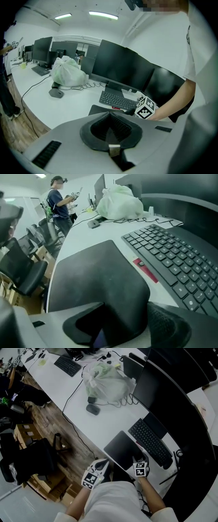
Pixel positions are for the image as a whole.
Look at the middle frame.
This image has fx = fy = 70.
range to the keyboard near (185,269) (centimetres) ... 8.3
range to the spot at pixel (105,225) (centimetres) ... 40.3
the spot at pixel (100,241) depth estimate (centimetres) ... 27.3
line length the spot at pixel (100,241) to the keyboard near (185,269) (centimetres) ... 26.2
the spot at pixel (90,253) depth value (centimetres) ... 22.3
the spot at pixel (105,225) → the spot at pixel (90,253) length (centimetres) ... 25.2
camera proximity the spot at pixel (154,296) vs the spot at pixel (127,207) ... spot at pixel (154,296)
